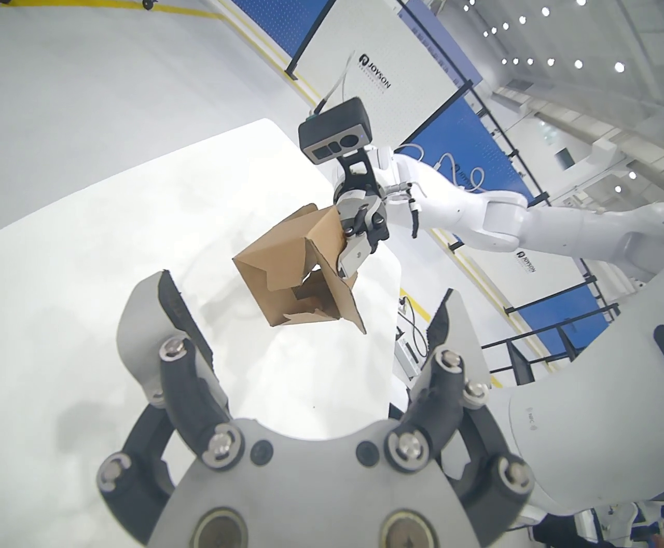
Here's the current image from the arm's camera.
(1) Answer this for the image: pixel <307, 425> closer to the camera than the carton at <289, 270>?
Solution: No
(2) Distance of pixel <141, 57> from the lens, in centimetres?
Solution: Looks like 133.8 centimetres.
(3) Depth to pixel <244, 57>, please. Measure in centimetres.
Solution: The depth is 218.9 centimetres.
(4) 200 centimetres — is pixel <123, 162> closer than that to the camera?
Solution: Yes
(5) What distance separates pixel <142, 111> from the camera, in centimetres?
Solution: Close to 118.1 centimetres.
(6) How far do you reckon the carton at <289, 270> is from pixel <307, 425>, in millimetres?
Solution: ~259 millimetres
